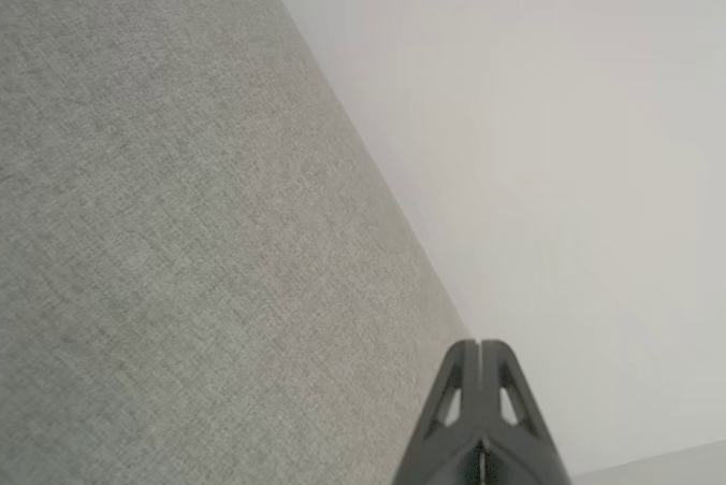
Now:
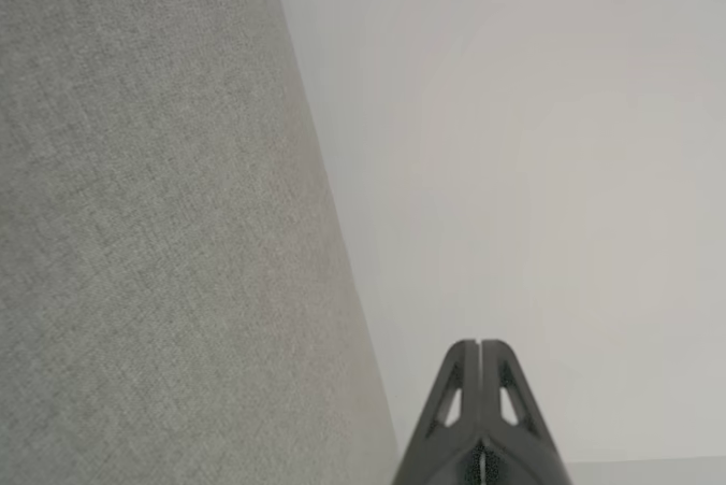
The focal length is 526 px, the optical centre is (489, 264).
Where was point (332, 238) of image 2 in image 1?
[427, 277]
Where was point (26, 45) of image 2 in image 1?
[152, 188]
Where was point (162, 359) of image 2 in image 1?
[307, 407]
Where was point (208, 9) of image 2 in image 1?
[275, 116]
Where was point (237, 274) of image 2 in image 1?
[351, 326]
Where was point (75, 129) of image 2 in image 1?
[201, 241]
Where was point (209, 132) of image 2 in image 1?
[301, 215]
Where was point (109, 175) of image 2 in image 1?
[233, 269]
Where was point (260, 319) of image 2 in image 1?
[379, 360]
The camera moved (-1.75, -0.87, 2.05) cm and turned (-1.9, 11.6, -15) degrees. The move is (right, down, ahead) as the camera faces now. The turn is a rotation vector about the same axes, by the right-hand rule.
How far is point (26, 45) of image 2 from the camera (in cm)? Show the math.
In image 1: (152, 188)
Lens distortion: too large to triangulate
Depth ≈ 15.2 cm
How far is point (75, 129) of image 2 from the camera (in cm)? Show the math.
In image 1: (201, 241)
Lens distortion: too large to triangulate
Depth ≈ 16.8 cm
